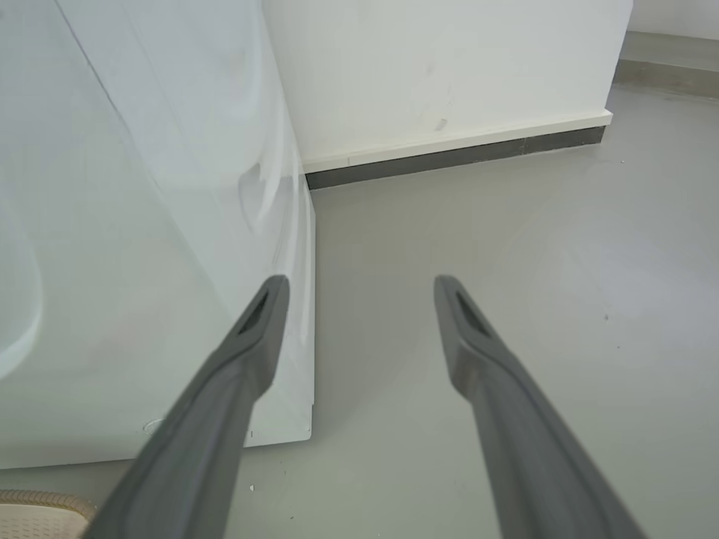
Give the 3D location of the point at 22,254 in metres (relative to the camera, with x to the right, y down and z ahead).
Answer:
(-0.219, -0.009, 0.229)

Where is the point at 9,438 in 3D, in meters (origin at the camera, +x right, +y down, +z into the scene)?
(-0.383, 0.185, 0.381)

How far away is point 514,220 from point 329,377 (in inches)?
18.04

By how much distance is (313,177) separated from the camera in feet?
2.818

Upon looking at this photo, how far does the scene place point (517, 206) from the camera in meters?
0.732

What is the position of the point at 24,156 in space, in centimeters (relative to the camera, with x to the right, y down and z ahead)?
(-15.7, -5.3, 16.4)

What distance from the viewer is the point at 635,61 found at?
101.8cm

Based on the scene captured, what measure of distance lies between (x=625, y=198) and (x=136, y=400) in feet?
2.791

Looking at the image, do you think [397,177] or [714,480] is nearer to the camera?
[714,480]

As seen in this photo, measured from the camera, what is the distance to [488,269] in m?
0.632

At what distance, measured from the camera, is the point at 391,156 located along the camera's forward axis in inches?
32.45

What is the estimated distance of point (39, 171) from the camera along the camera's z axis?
0.171 metres

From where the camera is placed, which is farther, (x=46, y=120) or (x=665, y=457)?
(x=665, y=457)

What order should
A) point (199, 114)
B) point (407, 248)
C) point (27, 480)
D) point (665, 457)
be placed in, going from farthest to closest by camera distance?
point (407, 248) → point (27, 480) → point (665, 457) → point (199, 114)

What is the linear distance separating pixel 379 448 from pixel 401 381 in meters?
0.093

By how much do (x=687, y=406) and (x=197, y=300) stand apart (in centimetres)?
56.0

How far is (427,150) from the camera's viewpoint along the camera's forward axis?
811 mm

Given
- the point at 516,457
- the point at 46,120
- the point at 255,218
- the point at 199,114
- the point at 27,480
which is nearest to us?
the point at 516,457

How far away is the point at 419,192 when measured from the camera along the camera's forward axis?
0.816 meters

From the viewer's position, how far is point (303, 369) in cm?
46.0

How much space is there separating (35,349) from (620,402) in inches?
23.86

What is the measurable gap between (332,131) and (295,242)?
1.191 feet

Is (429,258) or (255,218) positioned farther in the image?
(429,258)
